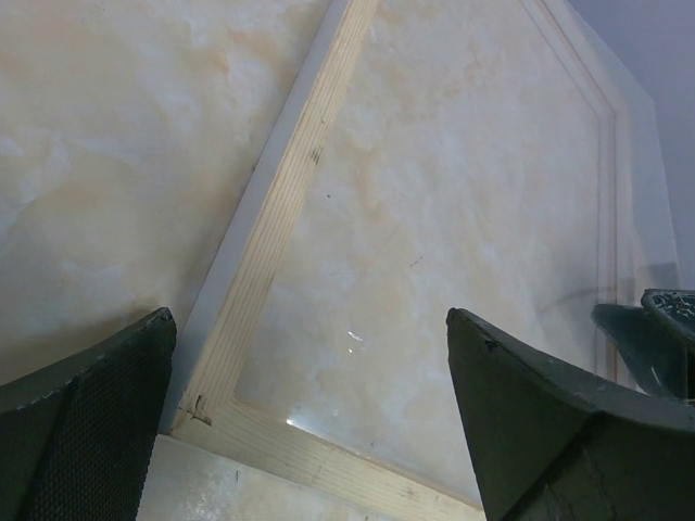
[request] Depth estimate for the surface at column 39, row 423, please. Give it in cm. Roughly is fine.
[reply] 7
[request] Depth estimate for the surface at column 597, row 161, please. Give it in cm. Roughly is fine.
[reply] 47
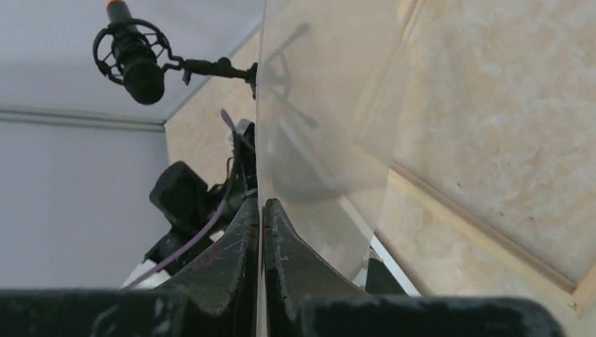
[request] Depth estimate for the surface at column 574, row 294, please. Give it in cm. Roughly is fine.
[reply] 41
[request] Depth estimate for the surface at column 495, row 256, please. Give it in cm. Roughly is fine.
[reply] 47
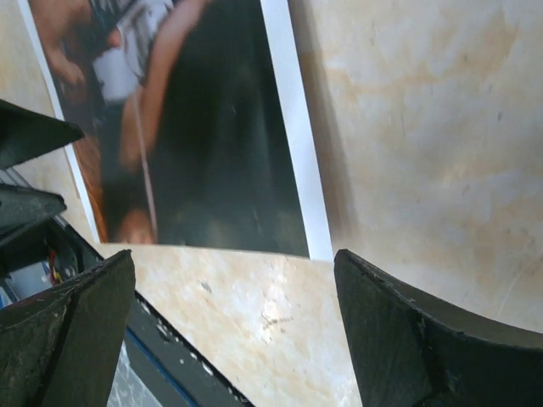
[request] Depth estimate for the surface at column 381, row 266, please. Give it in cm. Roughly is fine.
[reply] 18
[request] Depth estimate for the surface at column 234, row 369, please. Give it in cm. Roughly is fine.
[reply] 29
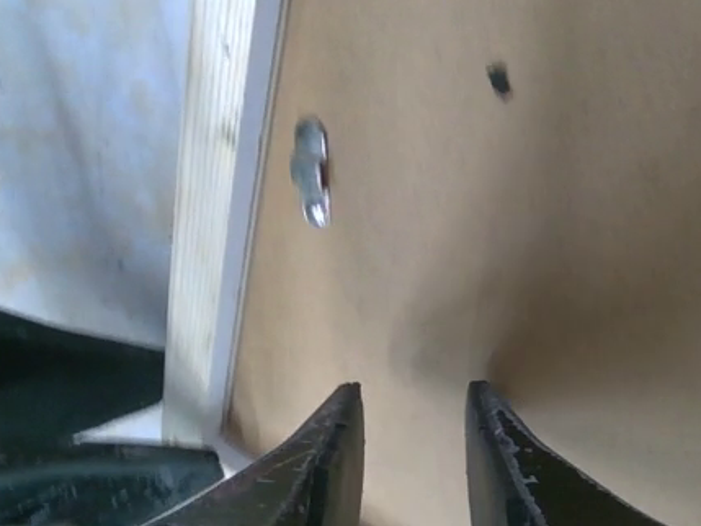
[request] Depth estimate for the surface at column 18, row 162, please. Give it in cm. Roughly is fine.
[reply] 23
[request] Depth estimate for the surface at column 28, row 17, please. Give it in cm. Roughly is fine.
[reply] 20
